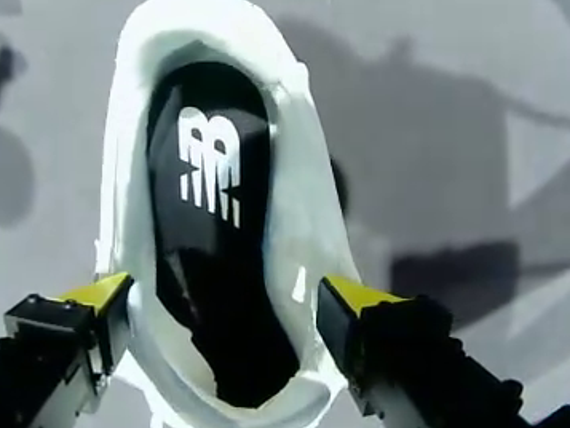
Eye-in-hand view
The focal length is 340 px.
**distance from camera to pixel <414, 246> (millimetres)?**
~217 mm.

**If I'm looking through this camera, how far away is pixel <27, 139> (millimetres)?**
~184 mm.

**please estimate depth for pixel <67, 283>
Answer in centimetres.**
~20.9 cm.

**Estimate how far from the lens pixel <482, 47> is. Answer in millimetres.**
~191 mm.

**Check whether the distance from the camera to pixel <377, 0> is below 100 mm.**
No.

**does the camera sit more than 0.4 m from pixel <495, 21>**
No.

